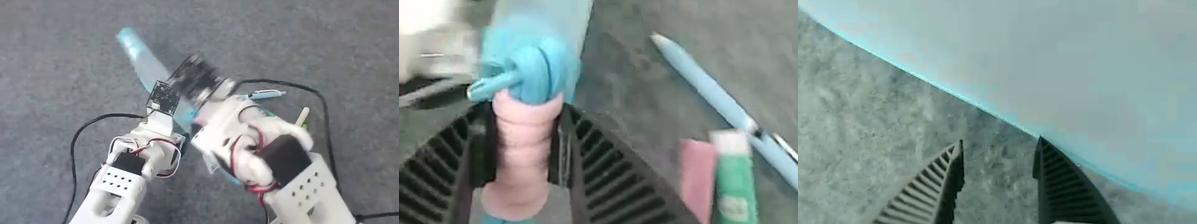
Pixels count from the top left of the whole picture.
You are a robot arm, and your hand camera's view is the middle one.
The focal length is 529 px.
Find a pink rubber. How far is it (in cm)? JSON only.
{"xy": [697, 182], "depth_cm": 27.8}
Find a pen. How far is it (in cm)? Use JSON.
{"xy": [749, 118], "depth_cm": 29.9}
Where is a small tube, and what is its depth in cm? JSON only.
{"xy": [737, 206], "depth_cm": 27.8}
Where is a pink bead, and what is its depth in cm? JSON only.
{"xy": [521, 159], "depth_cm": 12.7}
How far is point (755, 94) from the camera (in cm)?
31.0
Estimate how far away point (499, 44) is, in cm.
13.1
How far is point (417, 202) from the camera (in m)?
0.093
